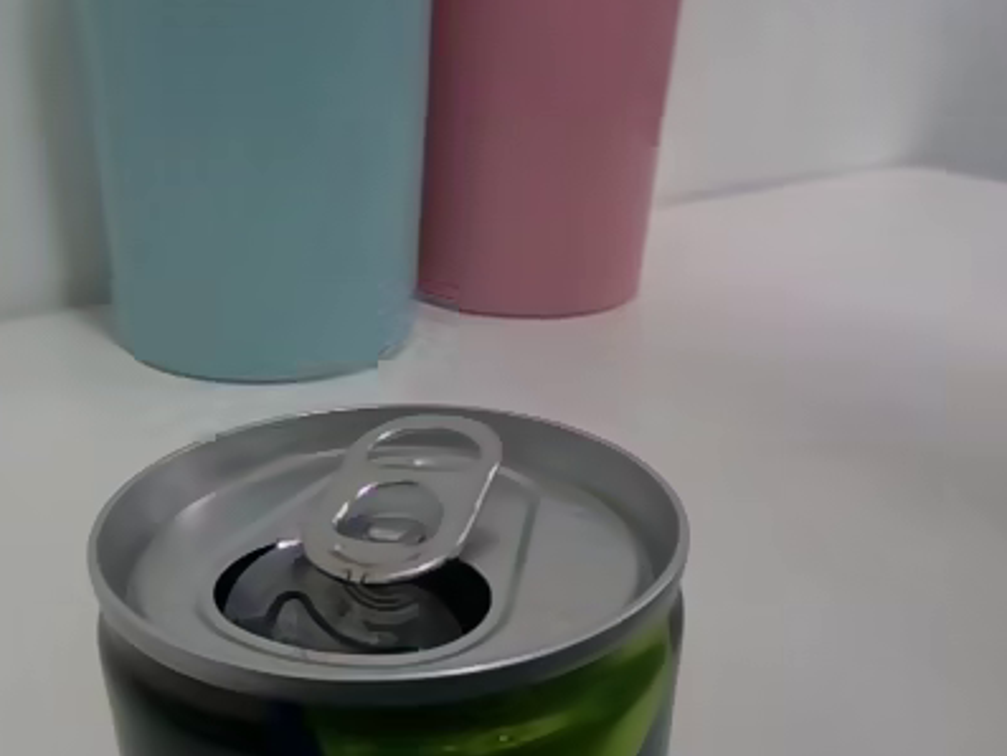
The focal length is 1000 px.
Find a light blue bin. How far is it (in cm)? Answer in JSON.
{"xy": [254, 44], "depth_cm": 38.8}
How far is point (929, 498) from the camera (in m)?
0.377
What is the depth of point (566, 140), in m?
0.501
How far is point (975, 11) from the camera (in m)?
0.915
